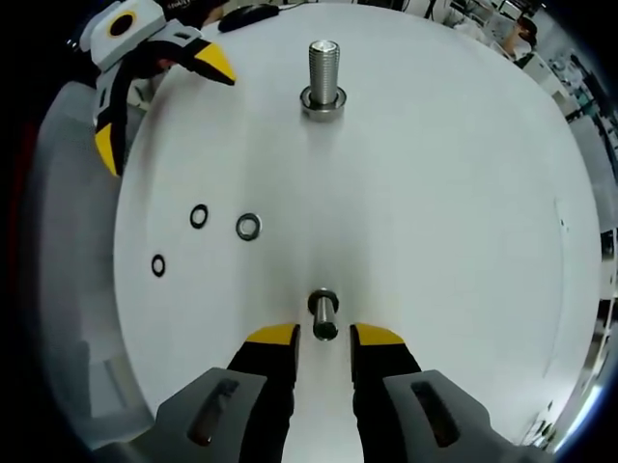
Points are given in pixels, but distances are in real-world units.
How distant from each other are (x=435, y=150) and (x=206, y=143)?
0.197 m

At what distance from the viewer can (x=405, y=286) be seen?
0.128 meters

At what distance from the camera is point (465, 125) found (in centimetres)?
14.7

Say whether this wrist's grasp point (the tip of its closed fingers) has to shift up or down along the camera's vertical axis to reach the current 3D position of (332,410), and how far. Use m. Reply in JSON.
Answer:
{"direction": "down", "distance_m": 0.073}

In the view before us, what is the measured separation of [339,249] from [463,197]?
0.115m

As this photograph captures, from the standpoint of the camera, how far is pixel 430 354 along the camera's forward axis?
120 millimetres

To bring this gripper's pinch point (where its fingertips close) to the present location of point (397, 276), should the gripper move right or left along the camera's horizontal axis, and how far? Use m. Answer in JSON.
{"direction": "right", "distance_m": 0.050}

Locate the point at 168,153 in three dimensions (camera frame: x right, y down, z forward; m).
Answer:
(-0.142, -0.079, 0.147)

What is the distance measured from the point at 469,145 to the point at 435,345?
18.3 cm

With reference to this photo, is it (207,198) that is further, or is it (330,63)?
(207,198)

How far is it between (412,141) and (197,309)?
215mm

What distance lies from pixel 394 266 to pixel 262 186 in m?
0.107

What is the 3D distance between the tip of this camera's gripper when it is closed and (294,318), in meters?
0.020

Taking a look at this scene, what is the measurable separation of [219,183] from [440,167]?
177mm

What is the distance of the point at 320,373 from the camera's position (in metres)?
0.120

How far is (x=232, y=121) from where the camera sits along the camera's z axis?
0.489 feet

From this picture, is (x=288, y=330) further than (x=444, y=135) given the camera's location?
No

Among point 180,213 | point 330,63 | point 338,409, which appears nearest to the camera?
point 330,63

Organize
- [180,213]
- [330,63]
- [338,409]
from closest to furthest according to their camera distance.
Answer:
[330,63] < [338,409] < [180,213]

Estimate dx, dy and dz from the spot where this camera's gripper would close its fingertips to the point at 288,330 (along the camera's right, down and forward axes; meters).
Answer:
(-0.018, -0.014, -0.031)

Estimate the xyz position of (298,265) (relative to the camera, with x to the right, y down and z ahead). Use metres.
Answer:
(-0.011, 0.019, 0.131)

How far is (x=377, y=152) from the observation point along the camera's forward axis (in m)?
0.142

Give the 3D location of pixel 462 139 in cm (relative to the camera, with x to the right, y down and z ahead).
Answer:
(14.0, -9.3, 14.4)

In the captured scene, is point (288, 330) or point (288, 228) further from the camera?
point (288, 228)

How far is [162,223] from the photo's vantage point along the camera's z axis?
13.8 cm

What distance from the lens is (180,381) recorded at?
0.118 meters

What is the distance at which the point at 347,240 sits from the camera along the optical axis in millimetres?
133
